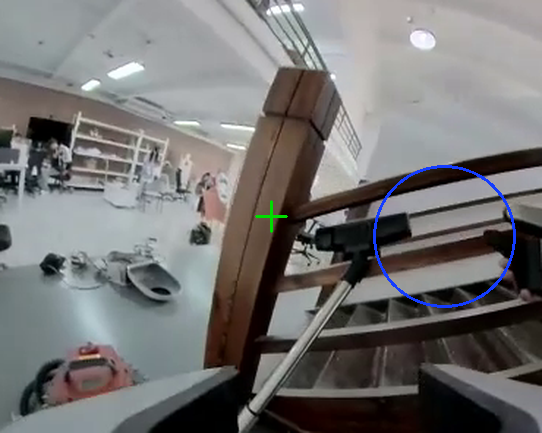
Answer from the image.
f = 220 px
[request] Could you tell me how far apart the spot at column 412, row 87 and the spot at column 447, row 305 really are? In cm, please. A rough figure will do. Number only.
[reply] 601
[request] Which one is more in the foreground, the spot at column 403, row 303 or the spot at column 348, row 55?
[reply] spot at column 403, row 303
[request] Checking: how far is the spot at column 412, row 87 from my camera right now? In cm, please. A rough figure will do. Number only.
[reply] 484
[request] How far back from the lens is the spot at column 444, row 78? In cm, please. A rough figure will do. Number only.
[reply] 422
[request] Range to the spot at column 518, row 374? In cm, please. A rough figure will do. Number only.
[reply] 29
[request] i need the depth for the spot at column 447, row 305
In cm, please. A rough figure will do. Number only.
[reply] 117
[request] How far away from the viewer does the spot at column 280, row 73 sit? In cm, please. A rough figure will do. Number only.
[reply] 60
